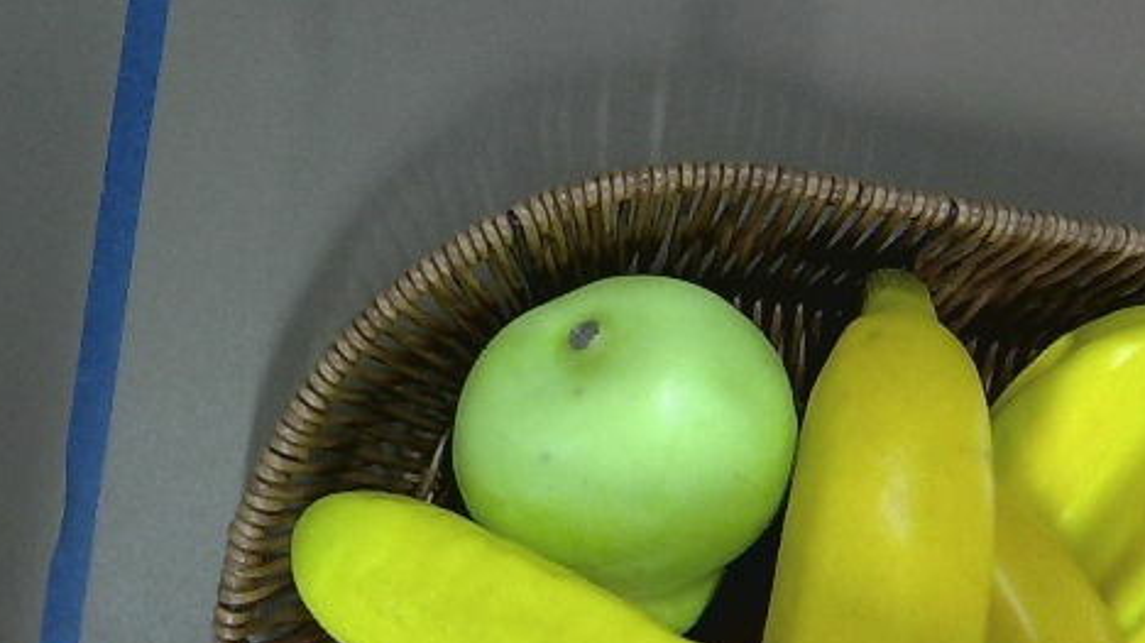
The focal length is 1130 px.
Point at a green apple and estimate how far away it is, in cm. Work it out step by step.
Position in the image: (627, 429)
Endpoints: (484, 347), (777, 506)
Size in pixels = √((777 − 484)² + (506 − 347)²) = 333 px
Actual size ≈ 7.1 cm
Depth = focal length × actual size / size in pixels = 1130 × 7.1 / 333 = 24.1 cm
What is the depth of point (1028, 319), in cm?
29.4
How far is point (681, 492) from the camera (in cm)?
22.9
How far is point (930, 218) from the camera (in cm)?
25.9
